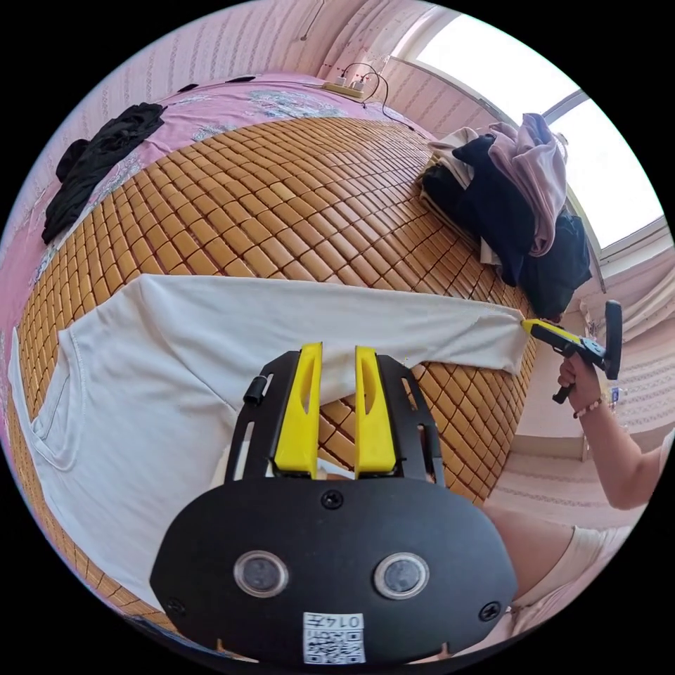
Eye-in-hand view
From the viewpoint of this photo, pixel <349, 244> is 25.9 centimetres away.
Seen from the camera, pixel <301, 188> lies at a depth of 25.7 centimetres.
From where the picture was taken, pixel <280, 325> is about 20.5 centimetres away.
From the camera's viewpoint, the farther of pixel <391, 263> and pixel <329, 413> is pixel <391, 263>.
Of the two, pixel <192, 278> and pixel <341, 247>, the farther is pixel <341, 247>.
